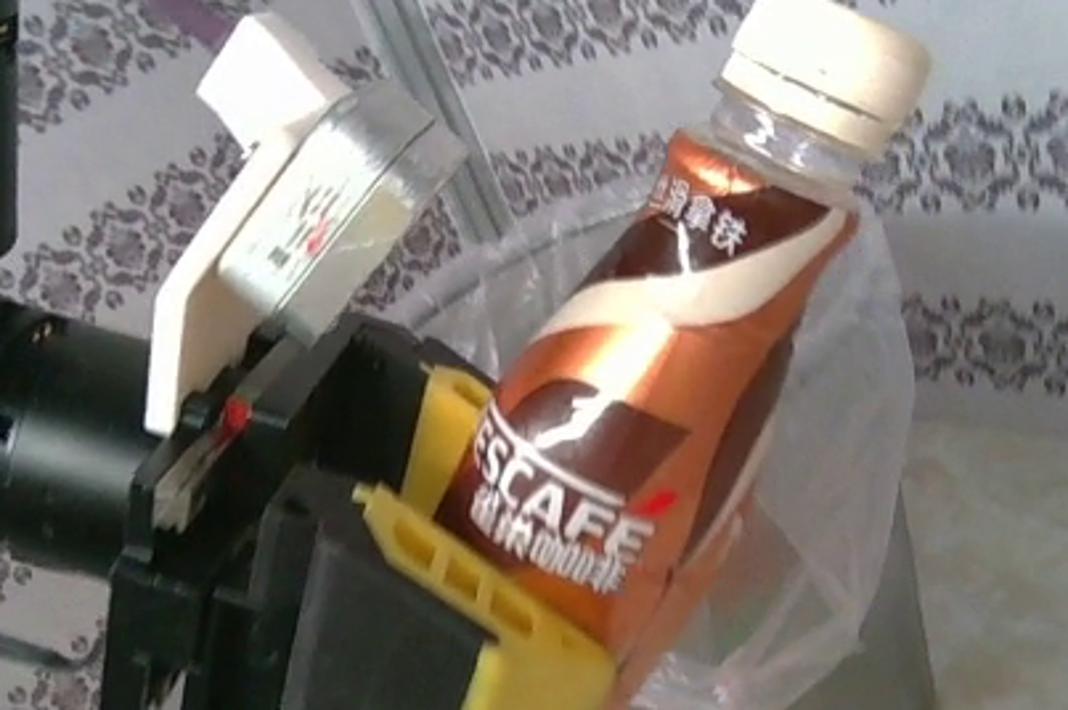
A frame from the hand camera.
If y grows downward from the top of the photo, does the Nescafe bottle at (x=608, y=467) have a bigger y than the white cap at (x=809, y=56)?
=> Yes
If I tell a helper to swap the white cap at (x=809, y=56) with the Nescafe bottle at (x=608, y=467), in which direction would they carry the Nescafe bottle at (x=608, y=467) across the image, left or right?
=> Right
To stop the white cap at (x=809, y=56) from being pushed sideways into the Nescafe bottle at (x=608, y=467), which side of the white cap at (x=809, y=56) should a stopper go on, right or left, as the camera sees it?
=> Left
